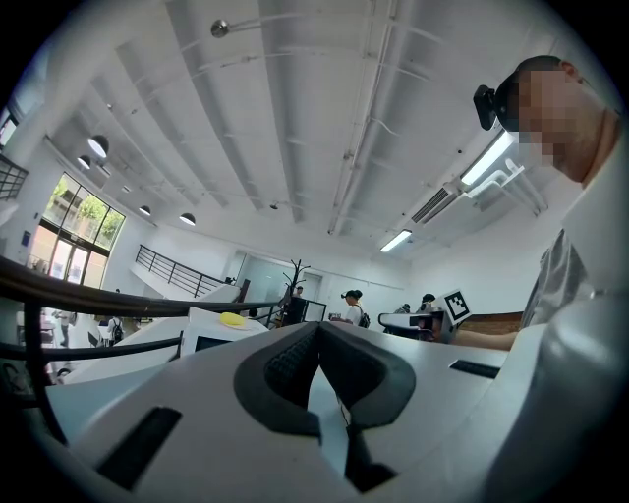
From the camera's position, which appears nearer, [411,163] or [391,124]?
[391,124]

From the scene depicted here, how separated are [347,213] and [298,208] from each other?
1479 millimetres

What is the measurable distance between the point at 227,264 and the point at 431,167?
5.794m

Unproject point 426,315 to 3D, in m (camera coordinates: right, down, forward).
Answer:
(0.216, 0.132, 0.239)

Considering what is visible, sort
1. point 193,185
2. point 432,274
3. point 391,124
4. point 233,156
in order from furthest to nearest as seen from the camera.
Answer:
1. point 193,185
2. point 432,274
3. point 233,156
4. point 391,124

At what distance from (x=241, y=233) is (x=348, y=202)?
372.8 cm

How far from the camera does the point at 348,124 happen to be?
1768mm

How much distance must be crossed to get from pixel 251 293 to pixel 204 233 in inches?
113.64

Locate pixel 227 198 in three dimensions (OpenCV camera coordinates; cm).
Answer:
(-317.4, -180.0, 471.0)

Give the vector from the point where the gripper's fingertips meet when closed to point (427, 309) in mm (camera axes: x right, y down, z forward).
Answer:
(240, 83, 164)

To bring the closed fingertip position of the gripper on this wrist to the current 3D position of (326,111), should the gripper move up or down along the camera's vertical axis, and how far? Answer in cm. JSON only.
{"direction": "up", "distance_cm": 202.4}

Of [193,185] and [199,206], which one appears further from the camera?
[199,206]

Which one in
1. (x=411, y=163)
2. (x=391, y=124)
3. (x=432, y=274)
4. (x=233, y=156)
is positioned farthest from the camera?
(x=432, y=274)

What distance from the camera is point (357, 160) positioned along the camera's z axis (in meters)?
2.074

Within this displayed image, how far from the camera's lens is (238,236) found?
4754 mm

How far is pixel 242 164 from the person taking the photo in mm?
3161

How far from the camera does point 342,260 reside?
454.0 centimetres

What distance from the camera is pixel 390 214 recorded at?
3185mm

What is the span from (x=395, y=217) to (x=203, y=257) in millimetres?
6029

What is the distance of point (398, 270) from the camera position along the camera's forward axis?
4411mm

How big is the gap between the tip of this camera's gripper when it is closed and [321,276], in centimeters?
468.2

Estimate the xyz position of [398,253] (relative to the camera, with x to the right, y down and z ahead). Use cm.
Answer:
(263.7, 15.6, 441.1)

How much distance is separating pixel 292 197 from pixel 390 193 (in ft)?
7.715

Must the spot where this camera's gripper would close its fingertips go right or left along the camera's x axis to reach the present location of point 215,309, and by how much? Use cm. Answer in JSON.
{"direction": "left", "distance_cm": 70.3}

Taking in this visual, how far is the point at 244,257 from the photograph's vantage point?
5866mm

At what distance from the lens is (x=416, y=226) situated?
299.3 cm

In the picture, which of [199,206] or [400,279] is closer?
[400,279]
